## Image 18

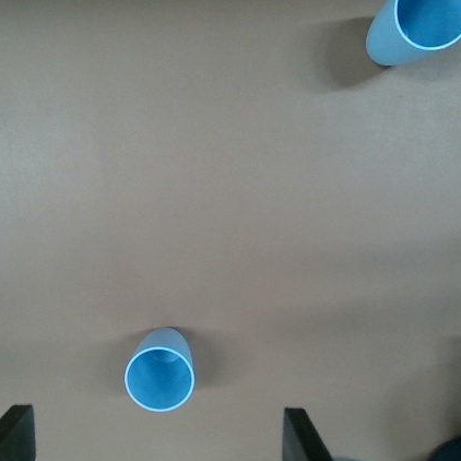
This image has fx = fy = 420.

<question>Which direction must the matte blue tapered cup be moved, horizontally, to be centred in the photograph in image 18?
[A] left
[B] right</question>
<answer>[A]</answer>
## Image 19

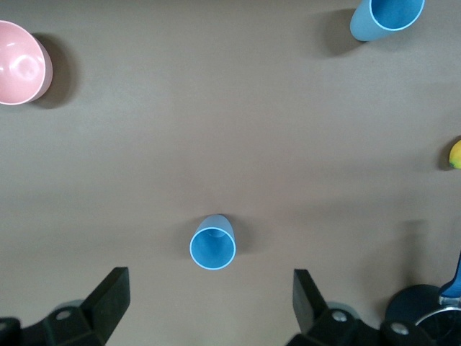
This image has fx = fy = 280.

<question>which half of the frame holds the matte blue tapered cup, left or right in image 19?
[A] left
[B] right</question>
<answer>[B]</answer>
